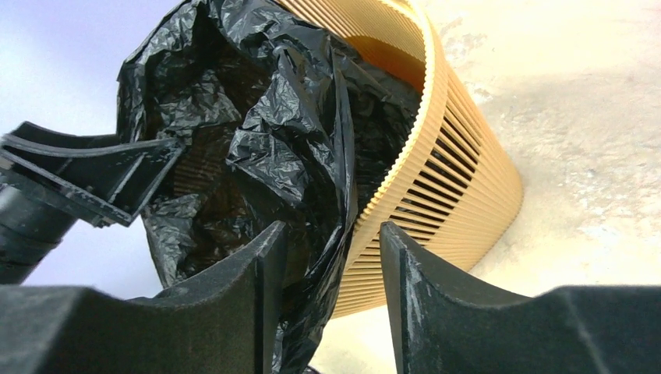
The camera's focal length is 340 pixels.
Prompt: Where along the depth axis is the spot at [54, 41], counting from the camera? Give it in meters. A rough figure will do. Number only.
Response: 0.61

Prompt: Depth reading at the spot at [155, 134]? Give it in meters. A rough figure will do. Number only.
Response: 0.31

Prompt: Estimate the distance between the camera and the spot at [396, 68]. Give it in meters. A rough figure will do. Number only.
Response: 0.29

